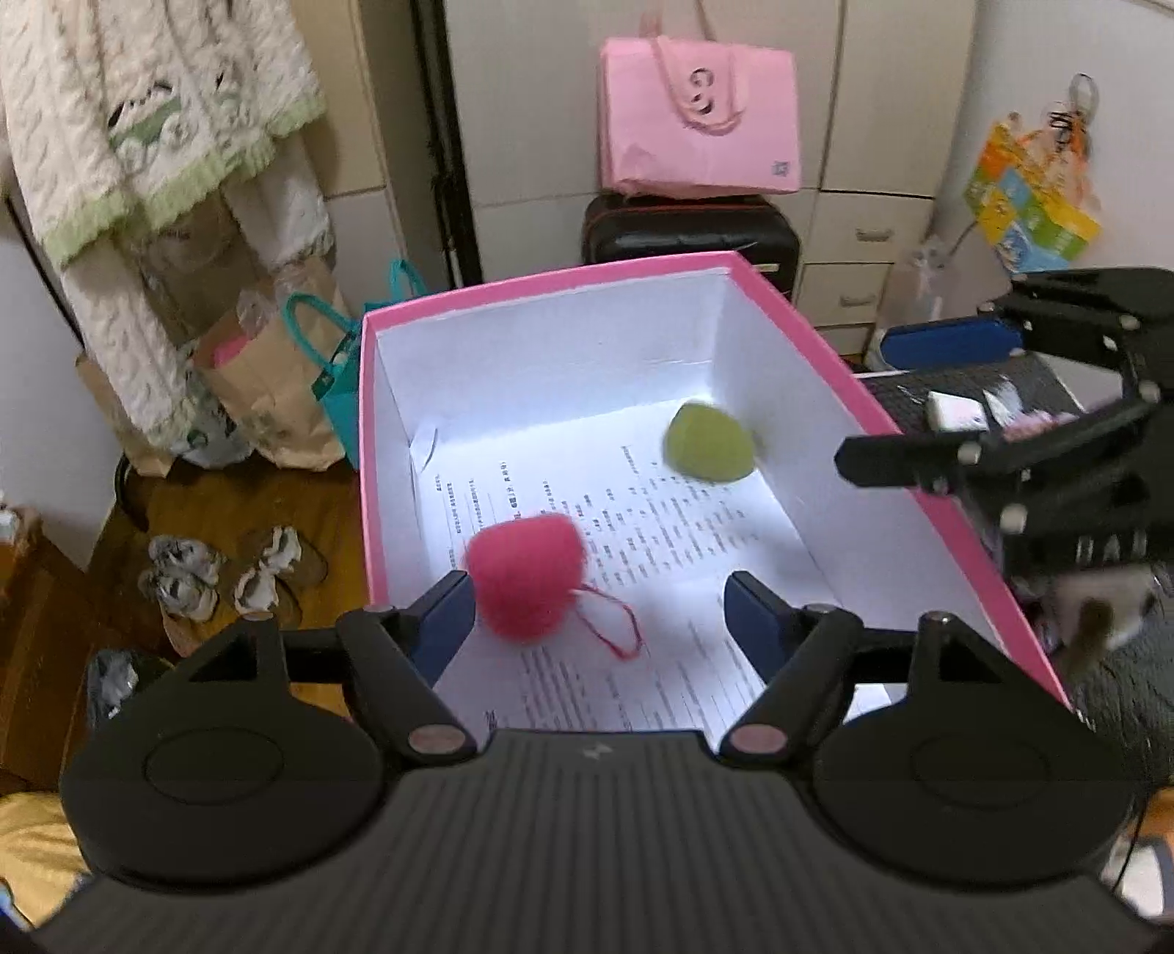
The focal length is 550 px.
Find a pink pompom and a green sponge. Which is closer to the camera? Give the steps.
Pink pompom: at (527, 579), depth ≈ 24.5 cm
Green sponge: at (708, 444), depth ≈ 31.4 cm
Depths: 24.5 < 31.4
Answer: pink pompom
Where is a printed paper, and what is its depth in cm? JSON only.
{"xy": [660, 529], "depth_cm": 29.5}
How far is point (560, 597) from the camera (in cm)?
25.2
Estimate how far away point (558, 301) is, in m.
0.274
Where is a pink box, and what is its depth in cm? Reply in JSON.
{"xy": [817, 352], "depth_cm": 24.1}
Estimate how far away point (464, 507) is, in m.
0.304
